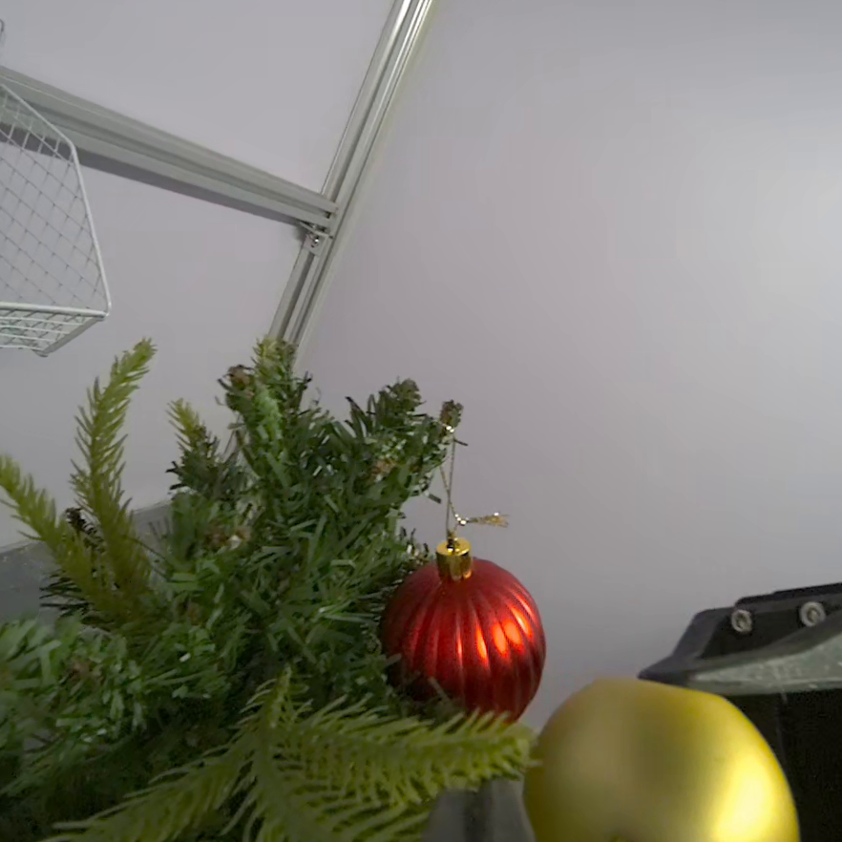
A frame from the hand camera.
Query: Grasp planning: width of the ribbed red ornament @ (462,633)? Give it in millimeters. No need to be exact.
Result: 55 millimetres
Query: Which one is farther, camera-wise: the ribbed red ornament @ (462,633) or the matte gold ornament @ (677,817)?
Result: the ribbed red ornament
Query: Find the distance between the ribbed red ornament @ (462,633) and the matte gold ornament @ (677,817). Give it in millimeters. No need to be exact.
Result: 96 millimetres
